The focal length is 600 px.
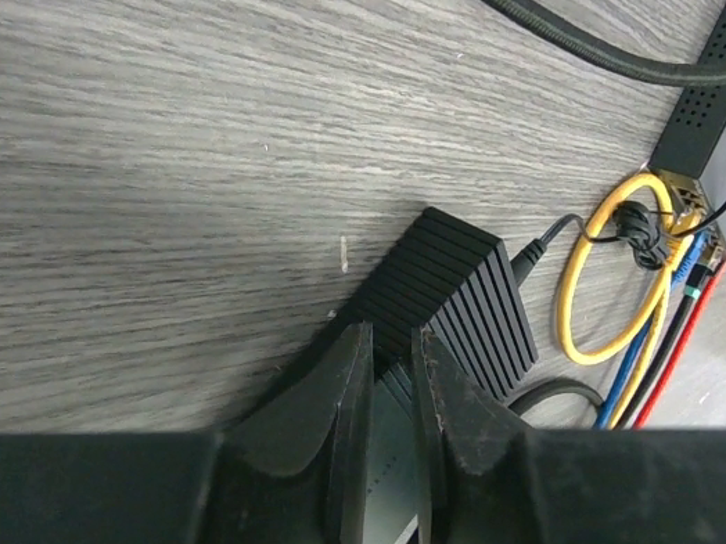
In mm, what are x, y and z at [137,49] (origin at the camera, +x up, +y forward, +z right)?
(39, 107, -39)

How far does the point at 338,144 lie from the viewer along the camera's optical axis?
0.14m

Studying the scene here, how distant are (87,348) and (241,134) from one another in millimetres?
53

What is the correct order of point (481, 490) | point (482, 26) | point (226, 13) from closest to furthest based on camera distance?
point (481, 490)
point (226, 13)
point (482, 26)

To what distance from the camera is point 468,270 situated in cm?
15.9

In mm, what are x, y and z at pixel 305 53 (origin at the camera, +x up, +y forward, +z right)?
(47, 130, -12)

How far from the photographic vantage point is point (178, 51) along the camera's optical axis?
111mm

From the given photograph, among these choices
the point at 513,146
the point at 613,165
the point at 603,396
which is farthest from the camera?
the point at 603,396

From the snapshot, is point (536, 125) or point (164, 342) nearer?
point (164, 342)

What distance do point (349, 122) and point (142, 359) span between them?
0.236 feet

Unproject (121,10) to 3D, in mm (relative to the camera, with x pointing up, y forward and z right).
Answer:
(44, 102, -41)

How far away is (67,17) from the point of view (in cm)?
9.8

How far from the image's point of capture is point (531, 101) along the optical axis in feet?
0.63

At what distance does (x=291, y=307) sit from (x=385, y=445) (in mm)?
44

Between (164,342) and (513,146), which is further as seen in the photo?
(513,146)

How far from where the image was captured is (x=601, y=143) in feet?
0.78

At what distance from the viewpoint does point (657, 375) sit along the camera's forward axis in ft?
1.27

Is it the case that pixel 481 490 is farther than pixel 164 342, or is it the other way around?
pixel 164 342

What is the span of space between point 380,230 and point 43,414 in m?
0.09

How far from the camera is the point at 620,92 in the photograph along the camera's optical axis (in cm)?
23.4

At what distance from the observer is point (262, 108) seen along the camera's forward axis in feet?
0.42

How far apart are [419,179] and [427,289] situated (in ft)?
0.11
